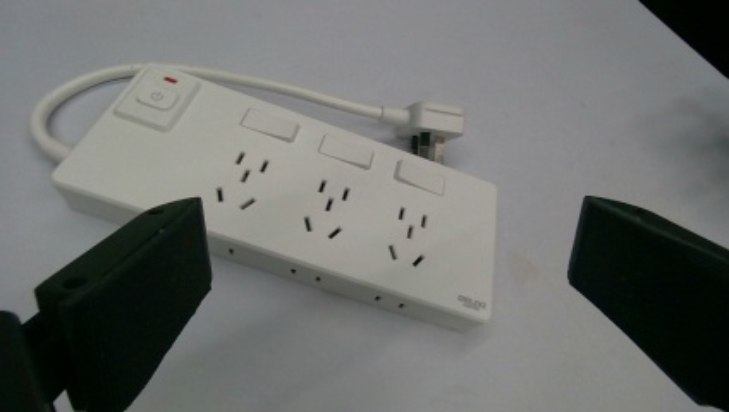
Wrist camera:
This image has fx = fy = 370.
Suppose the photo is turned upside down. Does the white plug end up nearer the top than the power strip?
no
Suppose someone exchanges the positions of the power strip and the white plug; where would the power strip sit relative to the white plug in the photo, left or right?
right
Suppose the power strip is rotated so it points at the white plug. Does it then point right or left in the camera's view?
right
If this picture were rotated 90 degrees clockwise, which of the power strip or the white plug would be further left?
the power strip
